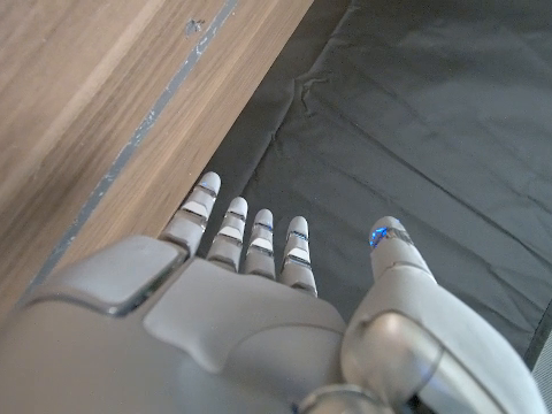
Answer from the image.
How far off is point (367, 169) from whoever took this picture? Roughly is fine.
Roughly 55 centimeters
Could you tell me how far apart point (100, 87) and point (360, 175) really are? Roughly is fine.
Roughly 48 centimeters
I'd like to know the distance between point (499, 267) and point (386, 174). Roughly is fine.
Roughly 34 centimeters
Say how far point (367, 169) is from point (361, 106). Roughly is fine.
Roughly 13 centimeters
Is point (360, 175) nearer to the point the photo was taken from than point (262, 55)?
No
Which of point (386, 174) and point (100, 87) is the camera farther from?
Point (386, 174)
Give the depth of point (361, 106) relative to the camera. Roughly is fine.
Roughly 56 centimeters
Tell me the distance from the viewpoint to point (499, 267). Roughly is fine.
Roughly 58 centimeters
